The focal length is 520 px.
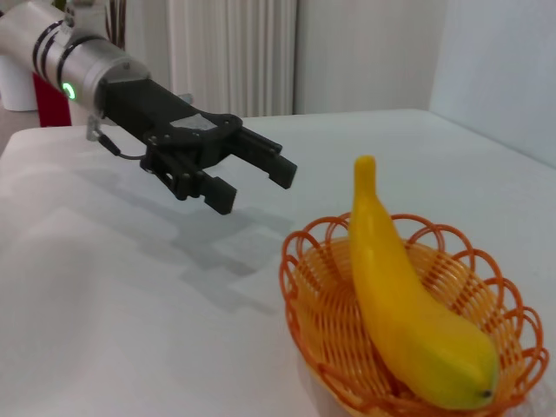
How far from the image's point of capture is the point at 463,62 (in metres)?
0.77

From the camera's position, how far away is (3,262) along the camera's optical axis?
0.39 metres

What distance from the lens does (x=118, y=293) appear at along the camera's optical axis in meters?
0.36

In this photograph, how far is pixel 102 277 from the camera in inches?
14.85

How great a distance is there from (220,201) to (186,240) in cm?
12.4

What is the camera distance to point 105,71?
1.312 ft

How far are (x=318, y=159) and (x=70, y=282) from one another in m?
0.34

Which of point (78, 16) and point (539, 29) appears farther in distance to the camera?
point (539, 29)

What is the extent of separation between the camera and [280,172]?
37.1cm

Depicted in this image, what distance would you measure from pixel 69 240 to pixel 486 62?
1.898ft

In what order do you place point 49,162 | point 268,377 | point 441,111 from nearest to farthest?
1. point 268,377
2. point 49,162
3. point 441,111

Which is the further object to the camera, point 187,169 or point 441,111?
point 441,111

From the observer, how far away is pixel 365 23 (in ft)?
4.75

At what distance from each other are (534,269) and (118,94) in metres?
0.34

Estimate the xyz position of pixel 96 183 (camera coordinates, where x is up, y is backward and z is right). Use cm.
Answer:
(2.6, -53.8, -19.0)

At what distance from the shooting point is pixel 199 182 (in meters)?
0.33

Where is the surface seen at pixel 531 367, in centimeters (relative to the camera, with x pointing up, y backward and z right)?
(-7.3, -24.4, 11.3)

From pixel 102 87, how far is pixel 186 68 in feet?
5.43

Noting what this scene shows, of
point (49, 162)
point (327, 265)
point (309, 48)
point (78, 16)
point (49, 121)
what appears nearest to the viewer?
point (327, 265)

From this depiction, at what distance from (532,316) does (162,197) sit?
0.34m

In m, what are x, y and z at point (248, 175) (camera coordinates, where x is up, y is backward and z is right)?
(0.038, -0.573, -0.039)

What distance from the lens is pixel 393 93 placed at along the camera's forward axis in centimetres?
132.6

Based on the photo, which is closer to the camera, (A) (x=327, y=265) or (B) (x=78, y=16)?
(A) (x=327, y=265)
